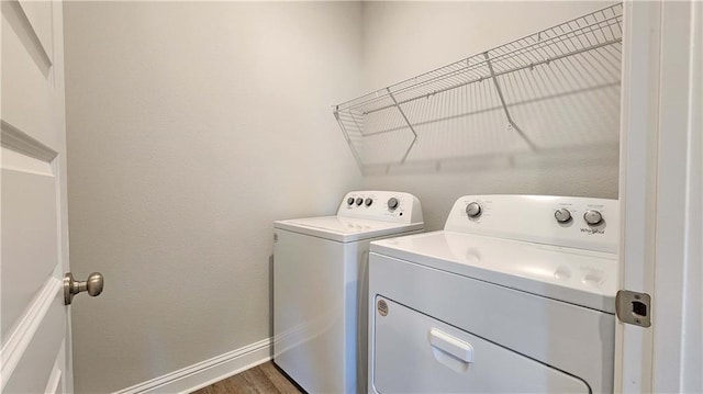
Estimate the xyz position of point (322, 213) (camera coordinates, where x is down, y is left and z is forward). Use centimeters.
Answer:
(11, 20, 195)

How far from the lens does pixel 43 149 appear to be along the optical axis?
0.49 meters

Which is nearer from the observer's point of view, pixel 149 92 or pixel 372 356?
pixel 372 356

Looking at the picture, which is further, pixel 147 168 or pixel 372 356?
pixel 147 168

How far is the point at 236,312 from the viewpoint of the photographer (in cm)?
161

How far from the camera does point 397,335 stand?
96 centimetres

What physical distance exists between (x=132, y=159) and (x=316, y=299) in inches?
41.4

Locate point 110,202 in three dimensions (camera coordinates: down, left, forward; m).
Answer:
(0.02, 1.05, 1.24)

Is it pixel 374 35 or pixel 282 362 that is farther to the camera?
pixel 374 35

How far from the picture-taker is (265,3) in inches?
65.7

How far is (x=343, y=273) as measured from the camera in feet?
3.98

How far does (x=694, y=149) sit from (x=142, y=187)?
66.7 inches

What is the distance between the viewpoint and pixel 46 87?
517mm

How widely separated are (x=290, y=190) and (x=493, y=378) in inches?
55.3

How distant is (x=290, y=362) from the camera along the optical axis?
5.03 feet

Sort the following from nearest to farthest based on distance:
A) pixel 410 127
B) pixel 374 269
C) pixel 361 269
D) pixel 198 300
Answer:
1. pixel 374 269
2. pixel 361 269
3. pixel 198 300
4. pixel 410 127

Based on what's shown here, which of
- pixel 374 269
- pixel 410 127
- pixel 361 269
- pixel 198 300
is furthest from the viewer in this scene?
pixel 410 127

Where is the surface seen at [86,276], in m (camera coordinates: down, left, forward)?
(0.33, 1.10, 1.19)

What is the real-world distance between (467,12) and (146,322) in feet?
7.35

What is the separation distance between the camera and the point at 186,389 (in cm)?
145

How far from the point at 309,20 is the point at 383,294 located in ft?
5.82

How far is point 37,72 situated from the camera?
46cm

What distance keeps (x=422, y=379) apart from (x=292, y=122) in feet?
4.94
